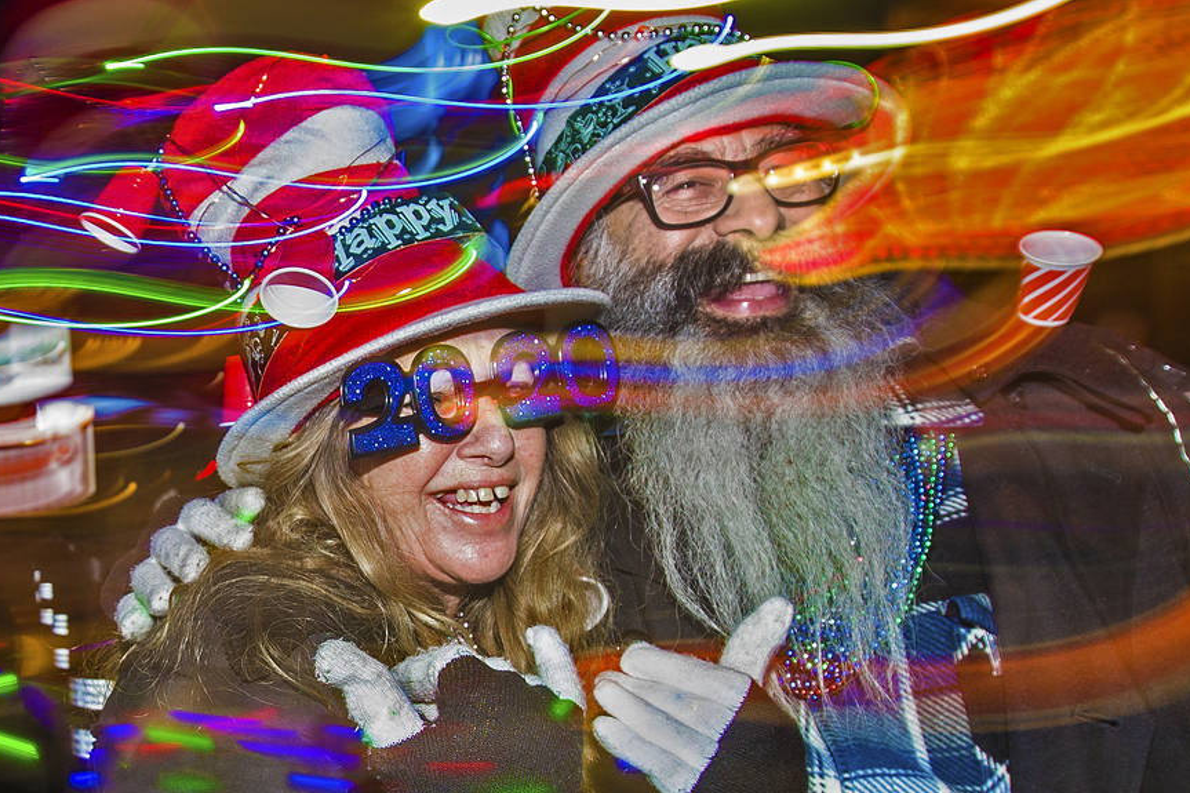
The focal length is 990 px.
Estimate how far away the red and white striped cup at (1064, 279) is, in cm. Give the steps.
Opposite edges: (1056, 230), (1056, 327)
Actual size ≈ 21.6 cm
Apparent size = 327 − 230 = 97 px
Depth = focal length × actual size ÷ apparent size = 990 × 21.6 ÷ 97 = 220.5 cm
